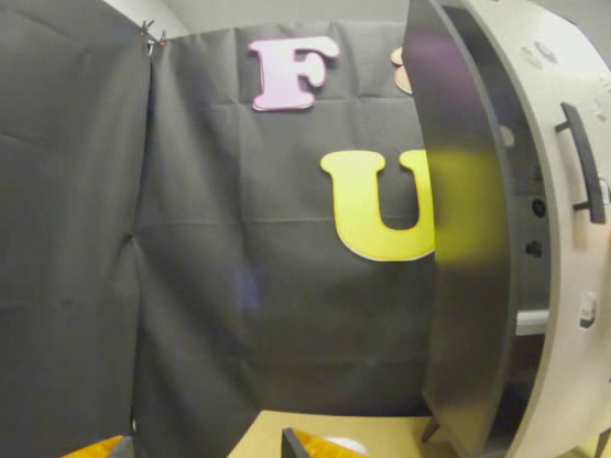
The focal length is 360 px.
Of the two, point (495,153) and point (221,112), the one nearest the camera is point (495,153).
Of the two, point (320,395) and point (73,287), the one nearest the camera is point (73,287).
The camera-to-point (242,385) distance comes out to 853mm.
